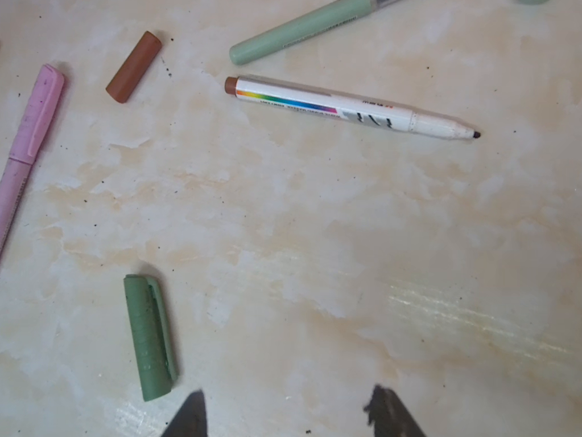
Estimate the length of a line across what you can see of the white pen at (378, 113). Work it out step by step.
Physical span: about 13.2 cm
Edges: (224, 82), (480, 135)
Apparent span = sqrt((480 - 224)^2 + (135 - 82)^2) = 261 px
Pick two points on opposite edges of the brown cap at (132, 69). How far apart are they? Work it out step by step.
Physical span: about 4.1 cm
Edges: (113, 98), (155, 37)
Apparent span = sqrt((155 - 113)^2 + (98 - 37)^2) = 74 px
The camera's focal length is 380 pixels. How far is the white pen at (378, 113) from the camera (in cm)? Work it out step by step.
Depth = focal length * physical span / apparent span = 380 * 13.2 / 261 = 19.2 cm
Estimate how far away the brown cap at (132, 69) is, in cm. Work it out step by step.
Depth = focal length * physical span / apparent span = 380 * 4.1 / 74 = 21.1 cm
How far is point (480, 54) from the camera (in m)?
0.19
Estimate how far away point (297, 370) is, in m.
0.18
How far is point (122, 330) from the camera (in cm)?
20.3
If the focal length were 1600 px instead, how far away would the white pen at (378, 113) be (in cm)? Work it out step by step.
Depth = focal length * physical span / apparent span = 1600 * 13.2 / 261 = 80.9 cm
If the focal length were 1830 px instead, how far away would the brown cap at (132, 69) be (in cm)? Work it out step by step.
Depth = focal length * physical span / apparent span = 1830 * 4.1 / 74 = 101.4 cm
